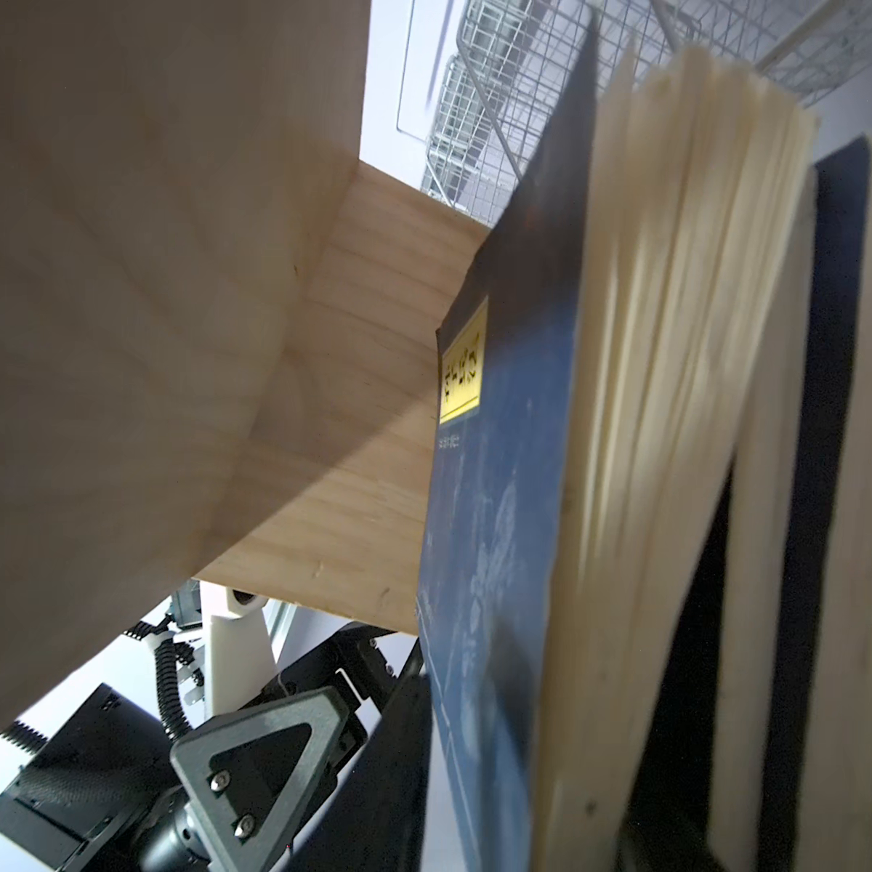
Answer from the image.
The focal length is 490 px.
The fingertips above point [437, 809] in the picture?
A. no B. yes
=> B
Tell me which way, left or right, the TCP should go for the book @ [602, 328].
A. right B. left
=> A
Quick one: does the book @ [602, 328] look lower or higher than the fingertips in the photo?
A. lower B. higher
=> B
